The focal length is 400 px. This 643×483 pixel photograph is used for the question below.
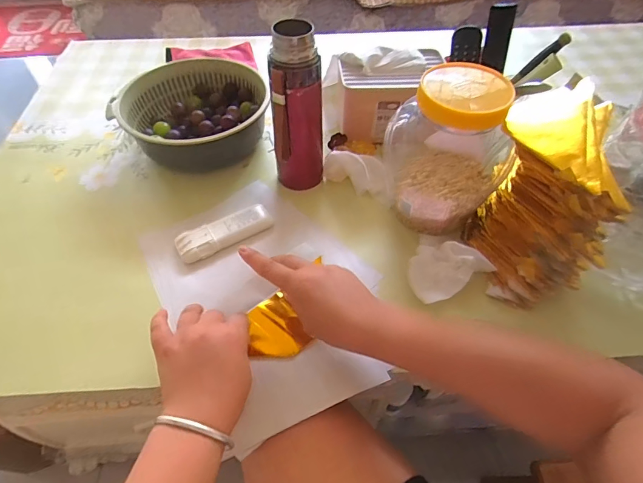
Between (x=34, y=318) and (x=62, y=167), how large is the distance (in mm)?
270

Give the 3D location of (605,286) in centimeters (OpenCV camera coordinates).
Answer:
(35.1, 5.5, 48.9)

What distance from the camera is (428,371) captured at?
367 mm

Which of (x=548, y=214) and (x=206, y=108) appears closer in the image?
(x=548, y=214)

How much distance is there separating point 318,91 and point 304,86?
2.6cm

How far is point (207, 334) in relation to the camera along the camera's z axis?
351 mm

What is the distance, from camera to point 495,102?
0.397m

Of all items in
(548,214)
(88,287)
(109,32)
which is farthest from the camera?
(109,32)

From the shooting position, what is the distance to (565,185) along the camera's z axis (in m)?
0.379

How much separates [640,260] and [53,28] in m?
2.680

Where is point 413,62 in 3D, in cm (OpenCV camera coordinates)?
(14.3, -27.9, 61.8)

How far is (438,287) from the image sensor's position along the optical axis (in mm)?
474

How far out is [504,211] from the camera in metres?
0.479

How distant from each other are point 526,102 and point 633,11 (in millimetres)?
1249

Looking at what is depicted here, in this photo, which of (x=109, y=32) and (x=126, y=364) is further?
(x=109, y=32)

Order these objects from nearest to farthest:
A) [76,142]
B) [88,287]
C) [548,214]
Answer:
[548,214] < [88,287] < [76,142]

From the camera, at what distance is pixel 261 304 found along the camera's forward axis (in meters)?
0.469

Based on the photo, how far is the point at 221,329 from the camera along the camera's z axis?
358mm

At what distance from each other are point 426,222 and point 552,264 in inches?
5.78

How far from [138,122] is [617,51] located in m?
1.009

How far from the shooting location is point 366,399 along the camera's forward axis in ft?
1.976

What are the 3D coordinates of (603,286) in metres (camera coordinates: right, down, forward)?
(0.347, 0.056, 0.488)
